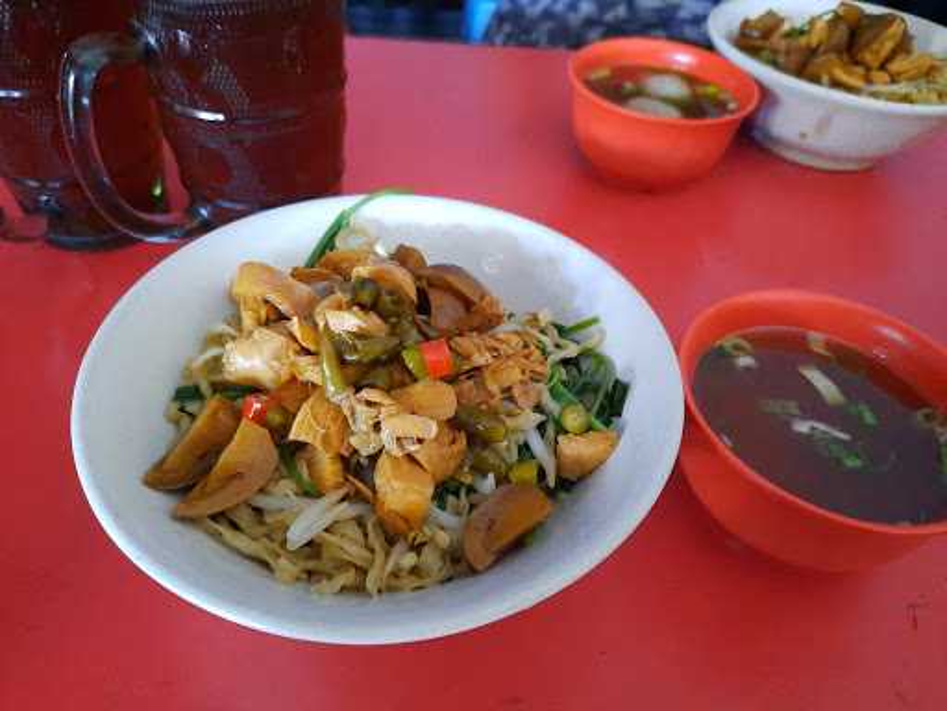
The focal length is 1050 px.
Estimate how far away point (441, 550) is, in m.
0.348
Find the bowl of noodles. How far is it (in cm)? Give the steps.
Position in the image: (378, 417)
Opposite edges: (73, 439), (677, 400)
Apparent size = √((677 − 73)² + (439 − 400)²) = 605 px
Actual size ≈ 21.0 cm
Depth = focal length × actual size / apparent size = 1050 × 21.0 / 605 = 36.4 cm
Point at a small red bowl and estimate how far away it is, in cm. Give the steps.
Position in the image: (646, 134)
Opposite edges: (572, 117), (755, 106)
Apparent size = √((755 − 572)² + (117 − 106)²) = 183 px
Actual size ≈ 9.1 cm
Depth = focal length × actual size / apparent size = 1050 × 9.1 / 183 = 52.2 cm
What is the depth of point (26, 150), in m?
0.439
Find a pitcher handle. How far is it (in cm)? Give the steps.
Position in the image: (87, 143)
Opposite edges: (74, 41), (148, 241)
Apparent size = √((148 − 74)² + (241 − 41)²) = 213 px
Actual size ≈ 8.2 cm
Depth = focal length × actual size / apparent size = 1050 × 8.2 / 213 = 40.4 cm
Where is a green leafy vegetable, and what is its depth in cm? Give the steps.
Position in the image: (343, 224)
Opposite edges: (306, 260), (398, 187)
Apparent size = √((398 − 306)² + (260 − 187)²) = 117 px
Actual size ≈ 4.7 cm
Depth = focal length × actual size / apparent size = 1050 × 4.7 / 117 = 42.2 cm
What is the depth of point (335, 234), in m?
0.418
